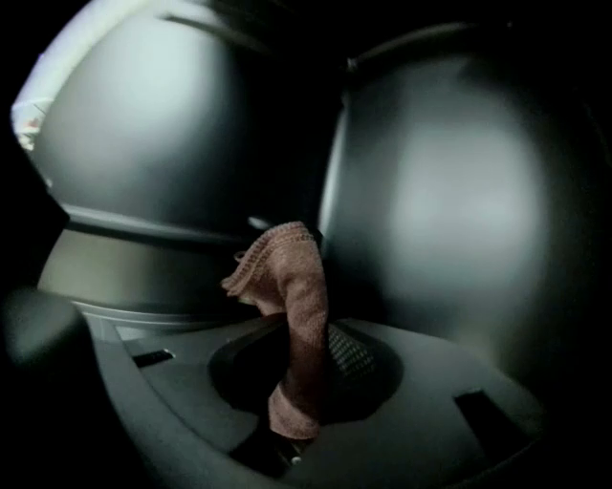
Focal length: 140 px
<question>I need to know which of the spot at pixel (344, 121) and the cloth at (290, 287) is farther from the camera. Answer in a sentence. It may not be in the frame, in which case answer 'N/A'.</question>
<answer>The more distant is the spot at pixel (344, 121).</answer>
